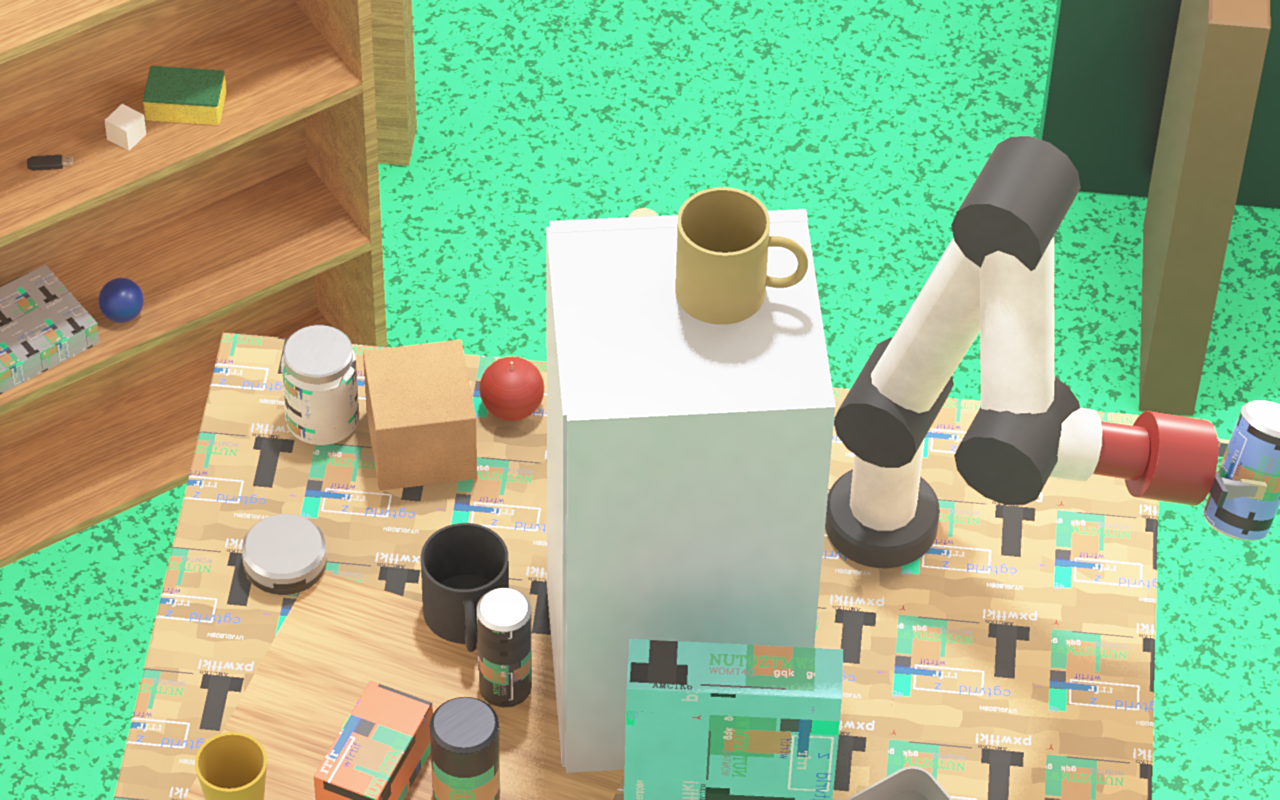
Q1. Could you check which is nearer to the camera, pixel (1210, 574) or the can at (284, 554)?
A1. The can at (284, 554)

Q2. Please tell me the depth of the mug at (727, 256) as seen from the camera. Use m.
A2. Roughly 3.34 meters

Q3. Give the depth of the jar at (320, 385) relative to the camera. Use m.
A3. Roughly 3.94 meters

